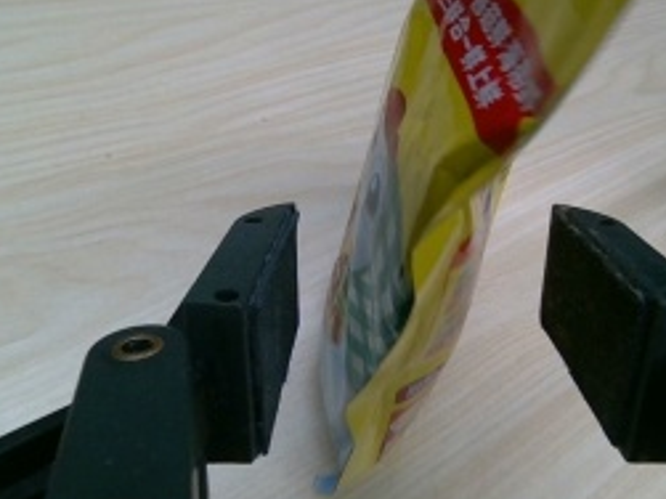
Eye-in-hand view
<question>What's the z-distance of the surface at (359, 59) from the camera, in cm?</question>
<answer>The surface at (359, 59) sits about 29.3 cm away.</answer>
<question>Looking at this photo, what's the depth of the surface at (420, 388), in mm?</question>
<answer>126 mm or so.</answer>
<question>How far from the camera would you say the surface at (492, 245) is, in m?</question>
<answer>Its depth is about 0.222 m.</answer>
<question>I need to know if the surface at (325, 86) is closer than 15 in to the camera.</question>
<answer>yep</answer>
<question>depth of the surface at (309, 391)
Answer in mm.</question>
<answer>I'd estimate 170 mm.</answer>
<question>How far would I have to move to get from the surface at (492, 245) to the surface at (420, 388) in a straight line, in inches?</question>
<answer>About 4.3 in apart.</answer>
